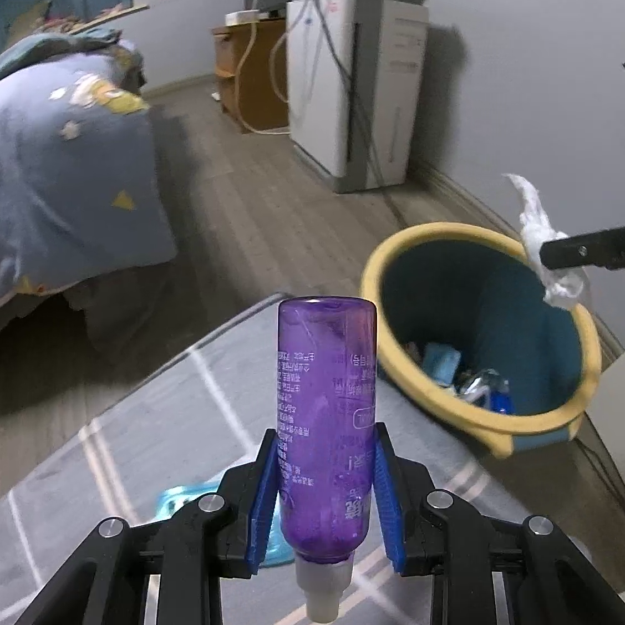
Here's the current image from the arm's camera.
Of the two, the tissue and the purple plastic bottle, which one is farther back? It would be the tissue.
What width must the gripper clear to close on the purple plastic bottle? Around 3.0 cm across.
